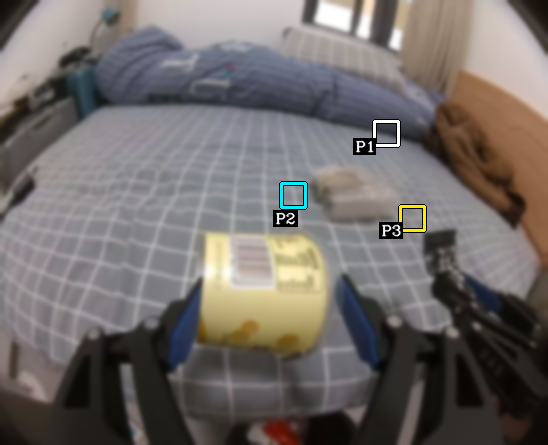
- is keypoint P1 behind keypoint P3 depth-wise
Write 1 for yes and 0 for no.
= 1
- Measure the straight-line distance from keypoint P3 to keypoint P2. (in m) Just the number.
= 0.253
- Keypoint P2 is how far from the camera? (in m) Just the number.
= 0.362
